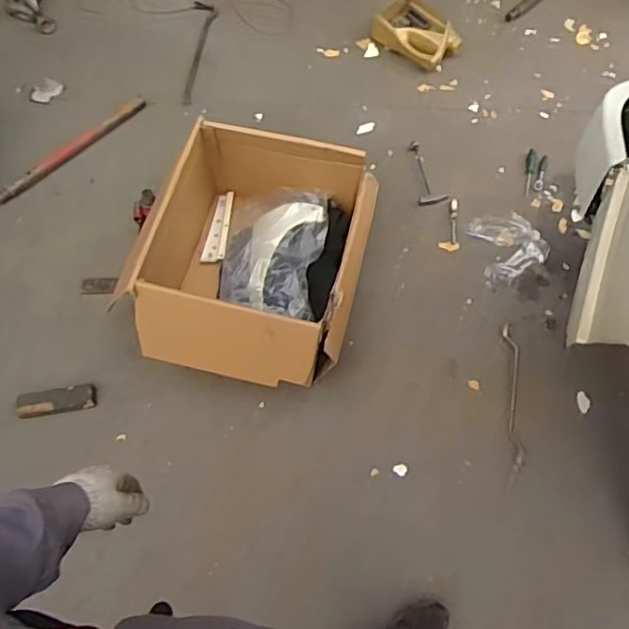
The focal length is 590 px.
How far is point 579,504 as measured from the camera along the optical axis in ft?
4.880

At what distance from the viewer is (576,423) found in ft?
5.188

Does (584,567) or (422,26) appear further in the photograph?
(422,26)

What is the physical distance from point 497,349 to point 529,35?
4.349ft

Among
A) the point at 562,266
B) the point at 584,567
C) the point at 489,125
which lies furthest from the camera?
the point at 489,125

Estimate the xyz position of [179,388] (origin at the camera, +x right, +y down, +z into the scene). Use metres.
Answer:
(-0.356, 0.196, 1.552)

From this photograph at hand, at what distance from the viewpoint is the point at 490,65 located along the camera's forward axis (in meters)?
2.158

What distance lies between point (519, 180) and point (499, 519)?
43.04 inches

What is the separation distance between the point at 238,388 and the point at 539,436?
81.3cm

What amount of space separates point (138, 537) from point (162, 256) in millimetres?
691

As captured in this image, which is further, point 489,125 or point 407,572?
point 489,125

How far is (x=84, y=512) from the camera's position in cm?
63.3

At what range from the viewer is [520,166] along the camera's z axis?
197.8 centimetres

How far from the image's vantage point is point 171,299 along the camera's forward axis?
1371 millimetres

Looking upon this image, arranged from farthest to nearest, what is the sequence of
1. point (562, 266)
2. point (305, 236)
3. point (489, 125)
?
1. point (489, 125)
2. point (562, 266)
3. point (305, 236)

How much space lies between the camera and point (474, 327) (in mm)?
1709

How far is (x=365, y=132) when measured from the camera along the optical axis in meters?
2.003

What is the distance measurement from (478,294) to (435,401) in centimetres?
36.1

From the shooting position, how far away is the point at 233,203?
5.952 ft

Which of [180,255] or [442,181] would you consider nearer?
[180,255]

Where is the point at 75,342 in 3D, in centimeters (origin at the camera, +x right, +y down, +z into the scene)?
(-61.3, 7.1, 150.8)

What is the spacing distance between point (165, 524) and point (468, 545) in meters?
0.759

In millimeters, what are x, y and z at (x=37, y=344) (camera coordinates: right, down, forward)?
(-724, 80, 1542)
